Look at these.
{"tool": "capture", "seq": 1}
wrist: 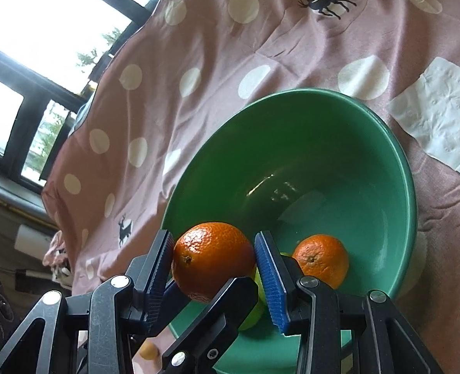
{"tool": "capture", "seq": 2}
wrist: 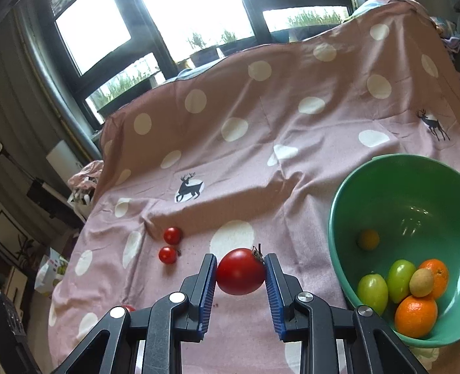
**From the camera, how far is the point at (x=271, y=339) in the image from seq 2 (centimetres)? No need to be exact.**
15 cm

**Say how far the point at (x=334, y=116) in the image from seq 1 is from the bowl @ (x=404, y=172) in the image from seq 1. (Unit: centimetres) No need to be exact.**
8 cm

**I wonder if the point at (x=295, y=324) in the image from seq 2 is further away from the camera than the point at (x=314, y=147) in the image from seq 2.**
no

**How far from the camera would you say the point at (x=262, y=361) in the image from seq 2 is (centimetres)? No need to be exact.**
14 cm

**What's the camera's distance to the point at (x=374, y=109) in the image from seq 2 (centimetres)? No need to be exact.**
36 cm

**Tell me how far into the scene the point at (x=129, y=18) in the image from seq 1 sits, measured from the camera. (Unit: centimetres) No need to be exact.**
88 cm

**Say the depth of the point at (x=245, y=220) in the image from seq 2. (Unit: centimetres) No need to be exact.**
29 cm

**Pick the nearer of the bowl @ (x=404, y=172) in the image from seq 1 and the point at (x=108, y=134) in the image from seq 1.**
the bowl @ (x=404, y=172) in the image from seq 1

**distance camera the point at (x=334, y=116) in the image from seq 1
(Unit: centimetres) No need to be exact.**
15 cm

